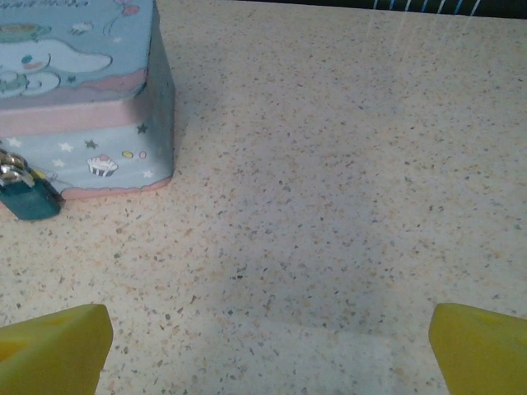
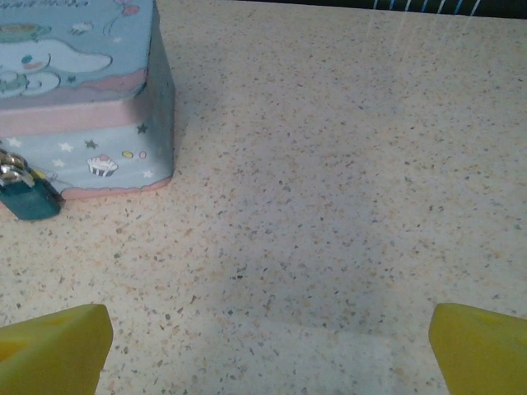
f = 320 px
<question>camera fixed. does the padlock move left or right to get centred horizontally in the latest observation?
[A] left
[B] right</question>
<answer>B</answer>
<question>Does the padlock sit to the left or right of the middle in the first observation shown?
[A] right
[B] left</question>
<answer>B</answer>
